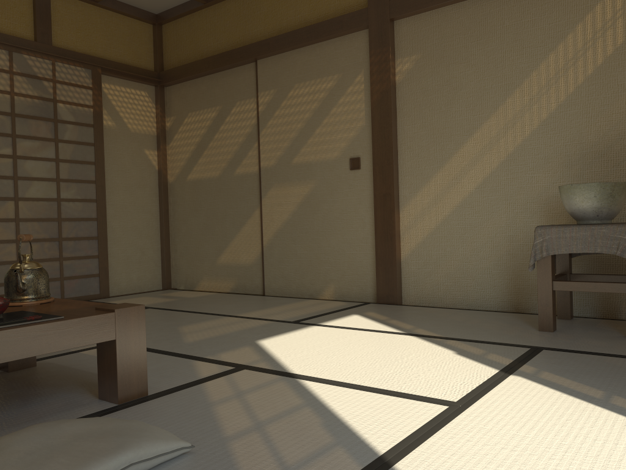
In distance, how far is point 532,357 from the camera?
8.14 feet

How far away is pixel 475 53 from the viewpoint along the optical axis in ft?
12.7

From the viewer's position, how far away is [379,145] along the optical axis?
14.1 feet

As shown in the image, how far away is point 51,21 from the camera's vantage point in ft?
16.5

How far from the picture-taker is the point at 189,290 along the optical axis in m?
5.81

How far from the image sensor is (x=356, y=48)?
4476 mm

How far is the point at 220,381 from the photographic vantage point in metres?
2.24

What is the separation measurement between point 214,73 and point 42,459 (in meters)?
4.74

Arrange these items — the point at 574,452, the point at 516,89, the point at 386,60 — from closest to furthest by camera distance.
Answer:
the point at 574,452, the point at 516,89, the point at 386,60

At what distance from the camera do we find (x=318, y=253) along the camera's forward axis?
15.7 feet

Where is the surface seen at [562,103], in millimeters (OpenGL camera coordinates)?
(1632, 861, -3542)

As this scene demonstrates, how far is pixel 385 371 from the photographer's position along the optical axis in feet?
7.59

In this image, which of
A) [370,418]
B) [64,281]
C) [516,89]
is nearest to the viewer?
[370,418]

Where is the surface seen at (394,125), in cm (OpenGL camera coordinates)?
(63, 86, -423)

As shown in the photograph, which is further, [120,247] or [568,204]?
[120,247]

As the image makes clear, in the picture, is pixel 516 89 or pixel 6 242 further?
pixel 6 242

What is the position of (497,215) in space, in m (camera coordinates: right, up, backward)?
(1.30, 0.14, -3.82)

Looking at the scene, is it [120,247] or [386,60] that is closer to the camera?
[386,60]

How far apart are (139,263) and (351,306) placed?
2.64 metres

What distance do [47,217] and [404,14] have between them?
352cm

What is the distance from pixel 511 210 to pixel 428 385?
2051mm

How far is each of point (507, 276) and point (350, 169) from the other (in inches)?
60.2

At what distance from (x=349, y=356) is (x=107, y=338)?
1.14m
